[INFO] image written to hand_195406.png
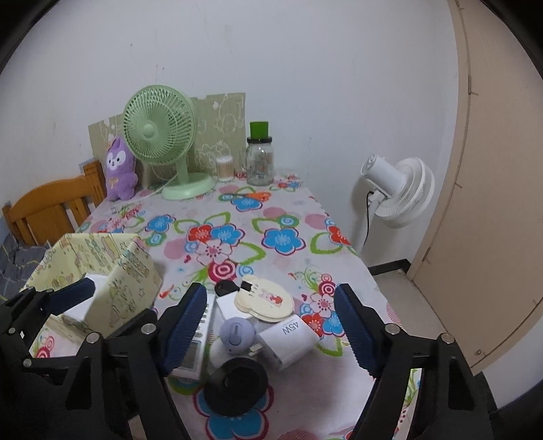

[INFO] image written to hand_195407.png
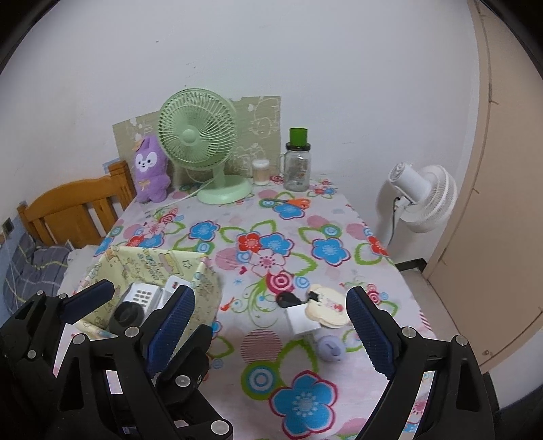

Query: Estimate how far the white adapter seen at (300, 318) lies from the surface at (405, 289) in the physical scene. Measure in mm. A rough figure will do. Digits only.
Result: 214
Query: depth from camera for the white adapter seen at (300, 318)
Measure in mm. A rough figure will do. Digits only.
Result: 270
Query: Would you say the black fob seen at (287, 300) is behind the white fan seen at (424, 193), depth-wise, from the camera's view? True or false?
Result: False
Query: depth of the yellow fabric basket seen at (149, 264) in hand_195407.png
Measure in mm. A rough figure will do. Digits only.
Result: 293
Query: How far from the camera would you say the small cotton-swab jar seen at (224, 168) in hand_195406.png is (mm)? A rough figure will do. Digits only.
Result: 622
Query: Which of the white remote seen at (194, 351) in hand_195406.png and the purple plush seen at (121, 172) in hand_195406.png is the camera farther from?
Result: purple plush
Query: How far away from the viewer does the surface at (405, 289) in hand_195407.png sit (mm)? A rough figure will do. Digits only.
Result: 318
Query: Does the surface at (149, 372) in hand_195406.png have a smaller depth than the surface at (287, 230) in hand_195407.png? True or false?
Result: True
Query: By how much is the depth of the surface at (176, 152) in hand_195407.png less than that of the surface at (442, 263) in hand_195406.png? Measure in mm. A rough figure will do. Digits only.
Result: 458
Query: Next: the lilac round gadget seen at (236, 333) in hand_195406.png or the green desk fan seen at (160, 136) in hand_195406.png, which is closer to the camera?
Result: lilac round gadget
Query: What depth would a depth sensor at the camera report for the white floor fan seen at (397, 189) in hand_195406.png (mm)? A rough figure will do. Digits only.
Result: 624
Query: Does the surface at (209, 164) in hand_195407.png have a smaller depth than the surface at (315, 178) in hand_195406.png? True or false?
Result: True
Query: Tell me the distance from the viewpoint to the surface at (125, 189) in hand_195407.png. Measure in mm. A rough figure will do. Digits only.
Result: 627
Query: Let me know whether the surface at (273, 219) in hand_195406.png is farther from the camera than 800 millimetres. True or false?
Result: False
